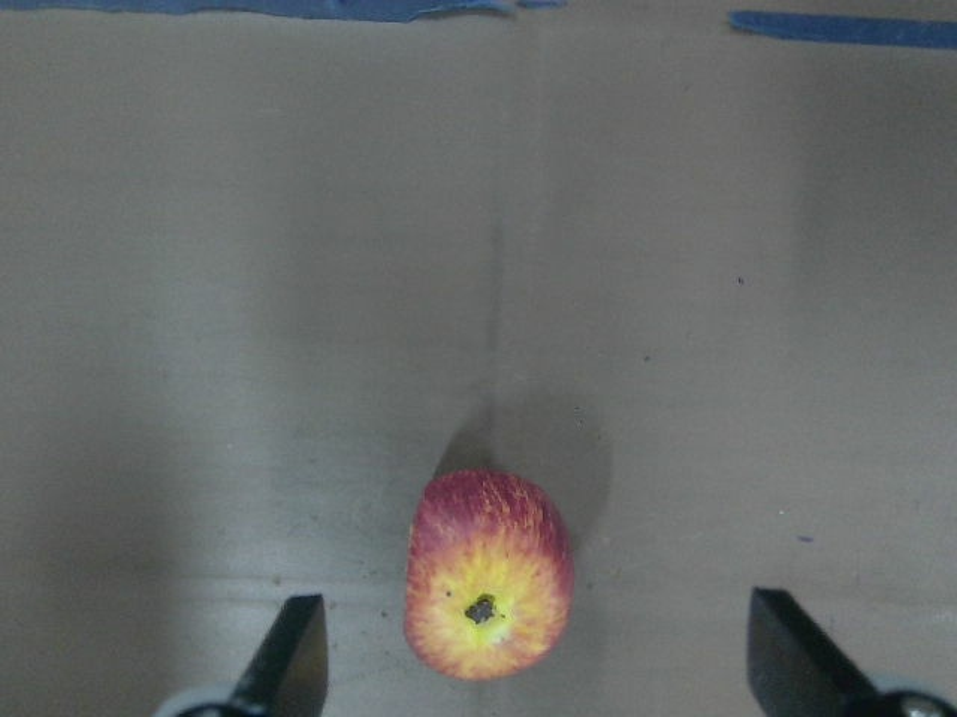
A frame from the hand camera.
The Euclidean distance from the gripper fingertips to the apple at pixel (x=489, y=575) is 7 centimeters.
